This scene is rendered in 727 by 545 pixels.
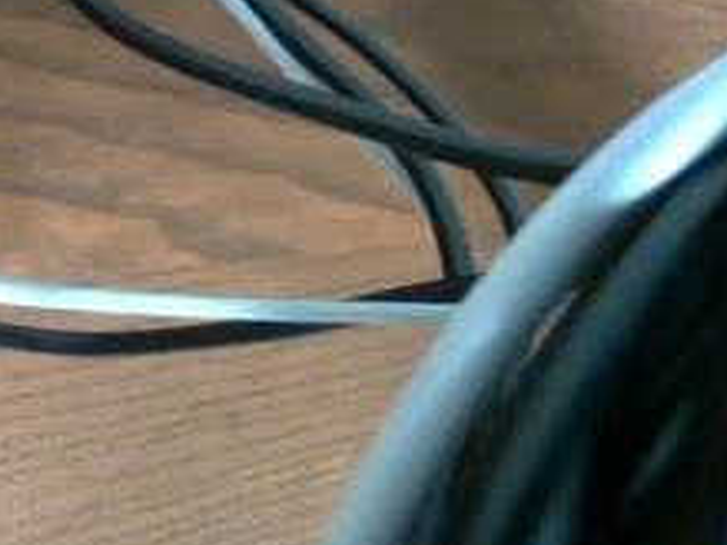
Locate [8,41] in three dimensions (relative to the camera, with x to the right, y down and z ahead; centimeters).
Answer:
(-7.0, -4.5, 21.2)

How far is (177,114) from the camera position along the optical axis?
9.60 inches

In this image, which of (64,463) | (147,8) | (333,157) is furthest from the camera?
(333,157)

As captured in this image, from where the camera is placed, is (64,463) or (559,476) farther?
(64,463)

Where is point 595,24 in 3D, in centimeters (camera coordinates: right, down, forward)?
(8.2, -8.7, 39.3)

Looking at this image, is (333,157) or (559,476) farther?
(333,157)

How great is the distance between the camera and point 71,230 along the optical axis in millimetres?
221

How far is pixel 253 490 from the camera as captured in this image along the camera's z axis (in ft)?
0.832

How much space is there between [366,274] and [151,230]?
7.2 centimetres

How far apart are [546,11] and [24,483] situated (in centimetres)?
24.1

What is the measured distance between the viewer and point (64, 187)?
0.220 metres

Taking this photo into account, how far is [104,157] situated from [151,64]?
0.084 ft

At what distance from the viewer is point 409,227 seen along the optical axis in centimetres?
30.6

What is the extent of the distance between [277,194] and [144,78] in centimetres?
4.6

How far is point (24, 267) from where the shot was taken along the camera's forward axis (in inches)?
8.33

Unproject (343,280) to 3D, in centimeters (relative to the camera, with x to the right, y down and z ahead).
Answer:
(-0.6, 0.2, 28.2)

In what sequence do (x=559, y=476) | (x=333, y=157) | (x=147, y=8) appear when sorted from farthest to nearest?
(x=333, y=157) → (x=147, y=8) → (x=559, y=476)

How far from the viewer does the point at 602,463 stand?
0.210 feet

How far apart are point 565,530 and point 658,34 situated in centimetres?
39.8

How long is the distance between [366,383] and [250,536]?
5.5 cm

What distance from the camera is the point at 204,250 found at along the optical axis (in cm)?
24.7

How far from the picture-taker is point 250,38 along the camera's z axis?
10.36 inches
